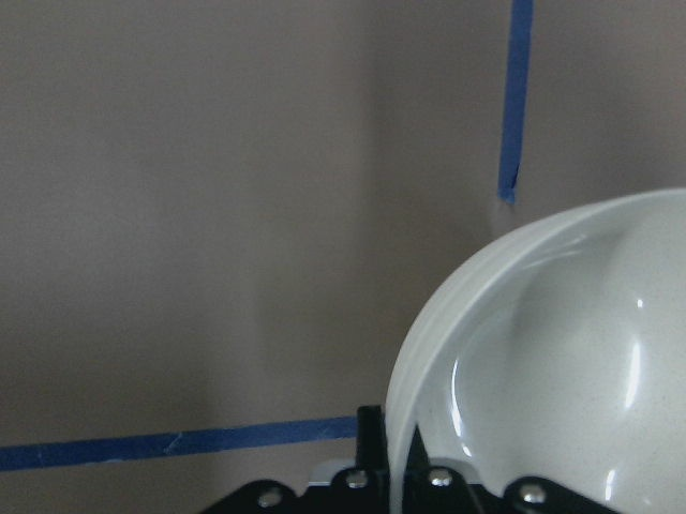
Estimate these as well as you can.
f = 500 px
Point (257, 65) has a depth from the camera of 18.4 cm.
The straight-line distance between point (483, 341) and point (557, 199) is 7.2 cm.
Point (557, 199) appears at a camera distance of 21.9 cm.
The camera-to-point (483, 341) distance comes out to 20.4 cm.
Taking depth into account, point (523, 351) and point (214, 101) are 15.7 cm apart.
